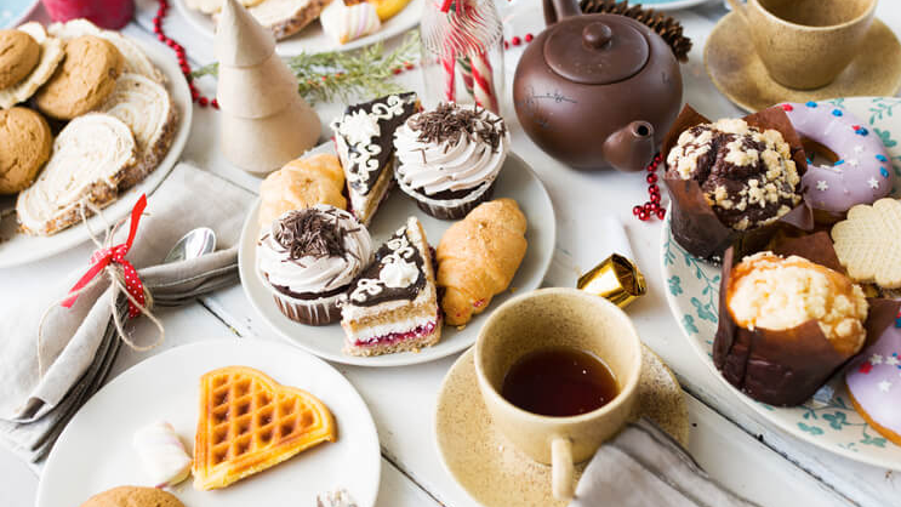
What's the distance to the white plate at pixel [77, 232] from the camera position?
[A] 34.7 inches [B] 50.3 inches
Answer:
[A] 34.7 inches
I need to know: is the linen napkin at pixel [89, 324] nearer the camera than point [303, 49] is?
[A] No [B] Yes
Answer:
[B] Yes
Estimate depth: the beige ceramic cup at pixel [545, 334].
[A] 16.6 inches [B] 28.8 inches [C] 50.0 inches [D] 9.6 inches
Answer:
[B] 28.8 inches
